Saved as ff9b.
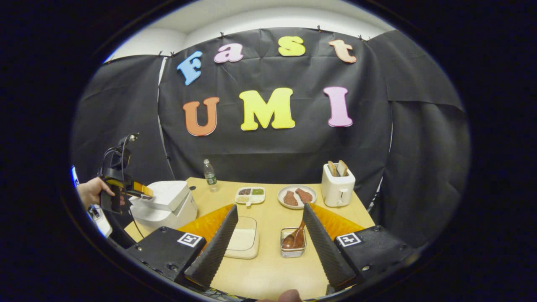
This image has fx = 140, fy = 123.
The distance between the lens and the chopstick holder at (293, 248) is 28.8 cm.
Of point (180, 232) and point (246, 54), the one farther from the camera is point (246, 54).
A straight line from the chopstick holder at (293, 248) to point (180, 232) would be 35.5 cm long.
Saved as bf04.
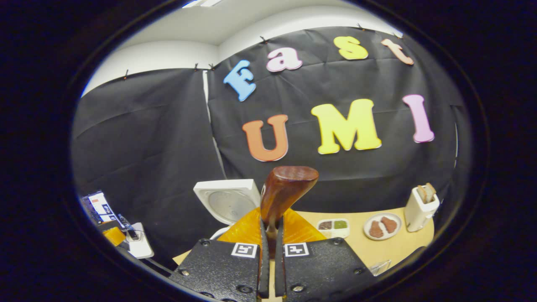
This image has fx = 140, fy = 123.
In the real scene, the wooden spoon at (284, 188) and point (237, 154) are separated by 93.1 cm, point to point.
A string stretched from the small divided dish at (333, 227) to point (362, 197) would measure 28.1 cm.
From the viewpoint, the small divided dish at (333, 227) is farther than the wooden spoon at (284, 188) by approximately 42.9 cm.
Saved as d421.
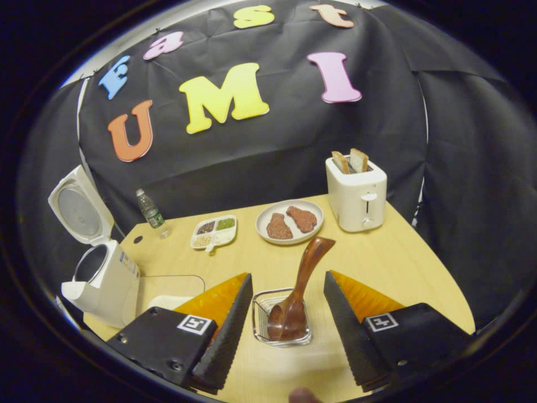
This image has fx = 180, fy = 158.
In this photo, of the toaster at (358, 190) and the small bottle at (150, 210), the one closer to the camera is the toaster.
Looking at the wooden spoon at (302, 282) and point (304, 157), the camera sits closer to the wooden spoon at (302, 282).
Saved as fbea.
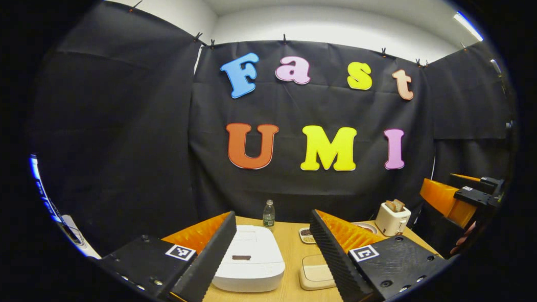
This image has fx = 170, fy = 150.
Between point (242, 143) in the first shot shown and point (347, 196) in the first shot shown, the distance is 73.3 cm.
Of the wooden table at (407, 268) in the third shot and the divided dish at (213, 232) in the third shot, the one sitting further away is the divided dish.
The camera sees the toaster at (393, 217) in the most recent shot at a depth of 50.2 cm.
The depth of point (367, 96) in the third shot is 54.6 cm.
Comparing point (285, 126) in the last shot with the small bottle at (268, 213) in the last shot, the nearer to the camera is the small bottle at (268, 213) in the last shot.
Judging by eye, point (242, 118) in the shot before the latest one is 64.1 cm from the camera.
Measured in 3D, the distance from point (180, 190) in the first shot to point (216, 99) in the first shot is 73.6 cm.
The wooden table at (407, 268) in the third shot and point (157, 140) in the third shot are 102.6 cm apart.
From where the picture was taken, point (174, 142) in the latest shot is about 82.5 cm away.
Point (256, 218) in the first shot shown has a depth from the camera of 53.1 cm.
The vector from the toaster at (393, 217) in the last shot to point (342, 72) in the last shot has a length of 95.5 cm.
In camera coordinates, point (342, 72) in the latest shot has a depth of 82.7 cm.
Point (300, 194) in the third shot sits 76.5 cm from the camera.
